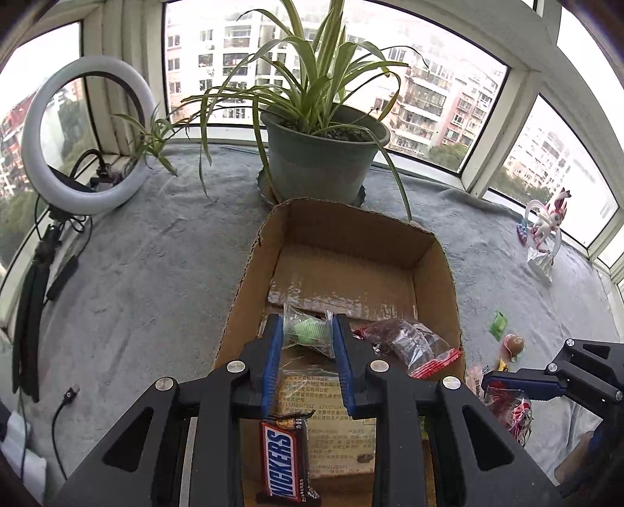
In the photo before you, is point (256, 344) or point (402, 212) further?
point (402, 212)

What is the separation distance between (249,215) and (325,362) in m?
0.201

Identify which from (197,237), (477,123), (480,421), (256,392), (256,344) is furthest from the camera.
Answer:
(477,123)

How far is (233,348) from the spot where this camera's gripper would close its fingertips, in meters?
0.058

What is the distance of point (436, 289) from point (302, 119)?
22.7 cm

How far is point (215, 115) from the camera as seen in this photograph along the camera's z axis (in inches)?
15.44

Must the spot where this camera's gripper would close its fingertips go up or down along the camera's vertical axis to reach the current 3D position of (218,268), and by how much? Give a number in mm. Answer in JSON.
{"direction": "up", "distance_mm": 25}

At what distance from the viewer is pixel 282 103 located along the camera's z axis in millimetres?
220

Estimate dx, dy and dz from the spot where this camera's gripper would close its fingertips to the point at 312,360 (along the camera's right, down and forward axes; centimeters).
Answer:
(0.4, 4.1, 3.7)

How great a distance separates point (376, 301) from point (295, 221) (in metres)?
0.117

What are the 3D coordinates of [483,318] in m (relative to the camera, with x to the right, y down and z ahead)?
(0.229, 0.078, 0.245)

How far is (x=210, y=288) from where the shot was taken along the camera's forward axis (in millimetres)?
222

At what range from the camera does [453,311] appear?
176 millimetres

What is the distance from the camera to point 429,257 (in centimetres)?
23.2

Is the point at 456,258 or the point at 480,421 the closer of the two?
the point at 480,421

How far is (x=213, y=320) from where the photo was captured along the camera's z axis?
0.203m

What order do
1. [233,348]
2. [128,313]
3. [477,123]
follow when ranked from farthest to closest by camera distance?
1. [477,123]
2. [128,313]
3. [233,348]

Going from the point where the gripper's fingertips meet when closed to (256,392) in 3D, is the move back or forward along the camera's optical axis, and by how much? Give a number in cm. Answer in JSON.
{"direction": "back", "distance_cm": 6.1}

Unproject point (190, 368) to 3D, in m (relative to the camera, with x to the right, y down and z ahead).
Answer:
(-0.101, 0.094, 0.173)

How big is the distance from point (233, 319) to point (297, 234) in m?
0.131

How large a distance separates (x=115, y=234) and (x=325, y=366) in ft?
0.973

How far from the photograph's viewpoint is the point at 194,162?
1.147ft

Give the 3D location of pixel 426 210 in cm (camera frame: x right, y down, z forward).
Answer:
(19.8, -8.1, 35.9)

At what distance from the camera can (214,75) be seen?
31.9 centimetres

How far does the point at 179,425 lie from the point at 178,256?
21.7 centimetres

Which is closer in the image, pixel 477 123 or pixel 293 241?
pixel 293 241

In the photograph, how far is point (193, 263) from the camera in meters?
0.236
